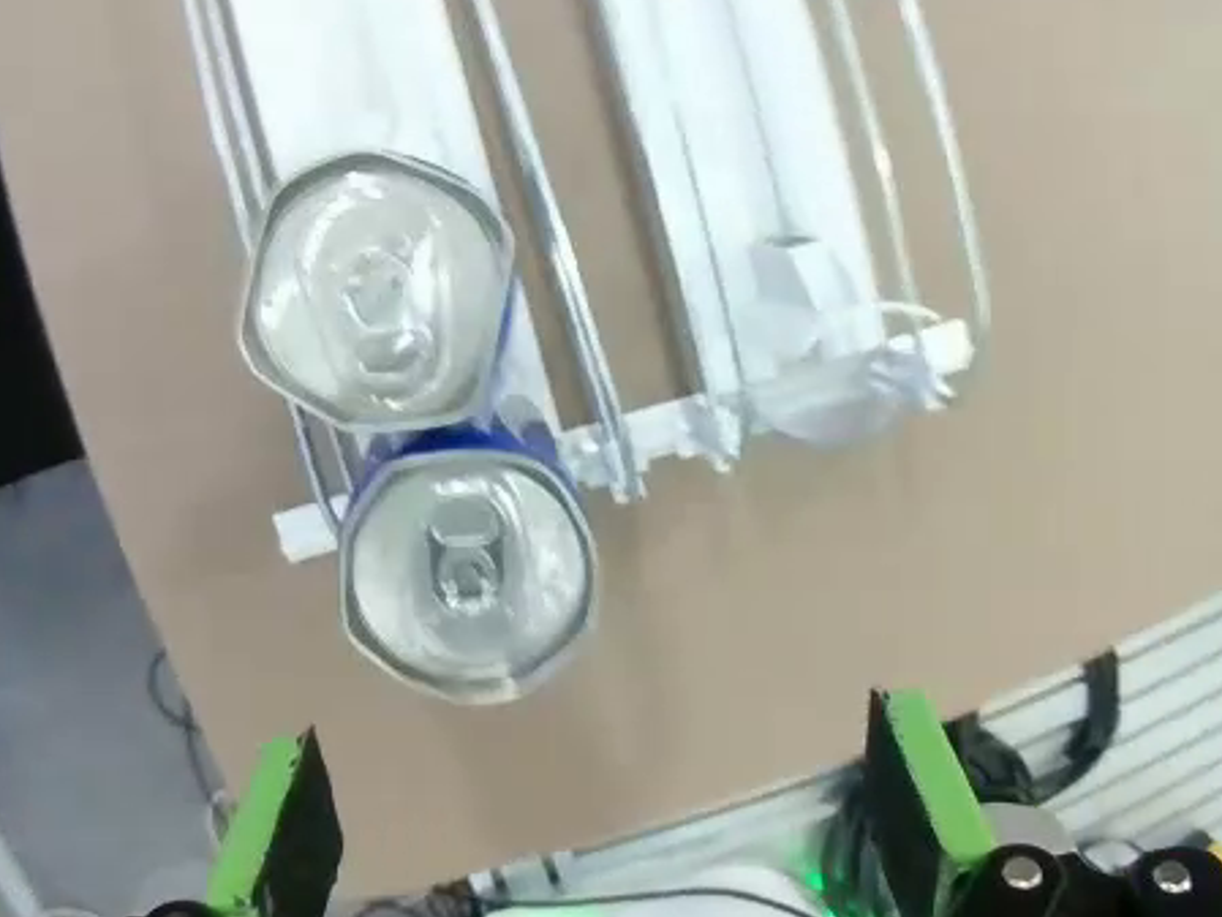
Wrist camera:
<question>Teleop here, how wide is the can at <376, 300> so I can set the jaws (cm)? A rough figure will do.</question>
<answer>I'd estimate 5 centimeters.</answer>
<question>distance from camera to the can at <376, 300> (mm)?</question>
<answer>The can at <376, 300> sits about 173 millimeters away.</answer>
